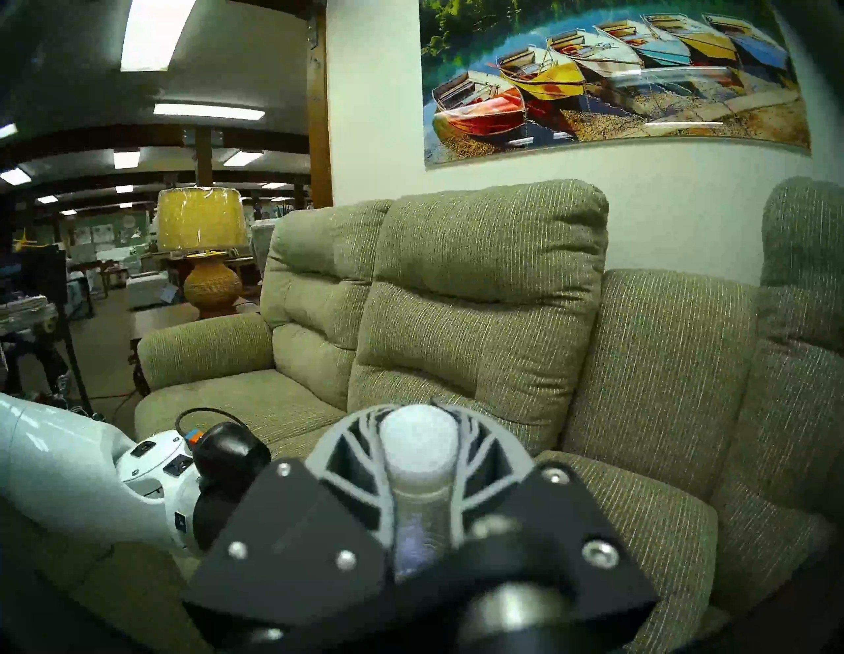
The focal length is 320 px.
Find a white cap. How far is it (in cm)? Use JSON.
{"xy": [420, 439], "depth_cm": 9.9}
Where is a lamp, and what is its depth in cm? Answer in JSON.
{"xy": [200, 221], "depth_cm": 128.0}
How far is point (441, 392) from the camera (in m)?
0.733
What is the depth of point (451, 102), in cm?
107.2
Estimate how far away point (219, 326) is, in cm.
123.1
